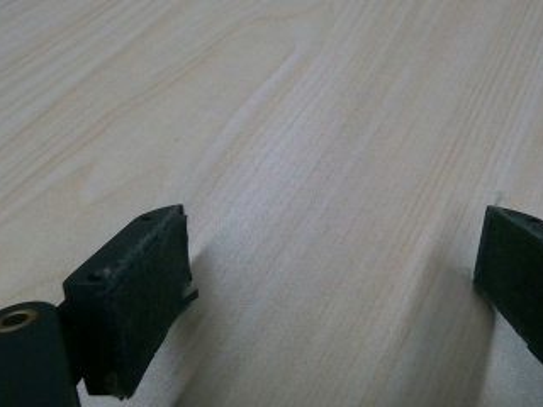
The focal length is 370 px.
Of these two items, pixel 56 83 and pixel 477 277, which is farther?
pixel 56 83

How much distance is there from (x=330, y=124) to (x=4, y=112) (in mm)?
117

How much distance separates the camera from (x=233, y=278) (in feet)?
0.340

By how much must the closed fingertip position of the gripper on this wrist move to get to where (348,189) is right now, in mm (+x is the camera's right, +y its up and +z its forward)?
(6, 12, 3)

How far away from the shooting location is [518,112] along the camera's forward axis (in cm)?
12.5

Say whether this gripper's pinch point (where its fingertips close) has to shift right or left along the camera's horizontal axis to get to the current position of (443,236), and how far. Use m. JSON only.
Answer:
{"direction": "right", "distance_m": 0.032}

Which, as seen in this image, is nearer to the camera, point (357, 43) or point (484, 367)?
point (484, 367)

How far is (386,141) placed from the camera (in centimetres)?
12.3

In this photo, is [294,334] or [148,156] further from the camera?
[148,156]

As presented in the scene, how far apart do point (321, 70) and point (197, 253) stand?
84 millimetres

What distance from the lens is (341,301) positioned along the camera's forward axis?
99 mm

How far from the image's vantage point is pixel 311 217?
0.111m

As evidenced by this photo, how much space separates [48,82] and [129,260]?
0.374 feet

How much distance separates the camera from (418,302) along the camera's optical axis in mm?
97

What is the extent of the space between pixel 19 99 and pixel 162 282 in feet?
0.361

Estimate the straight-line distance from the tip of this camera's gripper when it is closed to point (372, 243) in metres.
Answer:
0.013

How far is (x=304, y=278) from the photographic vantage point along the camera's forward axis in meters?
0.102

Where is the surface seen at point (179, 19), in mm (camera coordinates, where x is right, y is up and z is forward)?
(-39, 79, 160)

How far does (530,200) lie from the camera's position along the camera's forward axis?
0.356ft

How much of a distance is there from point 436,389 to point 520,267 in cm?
3.7

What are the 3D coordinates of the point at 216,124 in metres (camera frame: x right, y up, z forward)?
(-0.019, 0.028, 0.131)

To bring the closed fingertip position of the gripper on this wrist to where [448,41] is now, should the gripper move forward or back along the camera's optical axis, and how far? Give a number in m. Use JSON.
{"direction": "forward", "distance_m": 0.033}

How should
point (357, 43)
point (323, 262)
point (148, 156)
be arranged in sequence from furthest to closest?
point (357, 43) → point (148, 156) → point (323, 262)

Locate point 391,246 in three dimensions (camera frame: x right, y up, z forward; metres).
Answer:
(0.035, -0.013, 0.105)

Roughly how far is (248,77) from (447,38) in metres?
0.084

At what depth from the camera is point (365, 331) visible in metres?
0.094

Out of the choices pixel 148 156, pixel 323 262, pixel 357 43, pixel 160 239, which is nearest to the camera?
pixel 160 239
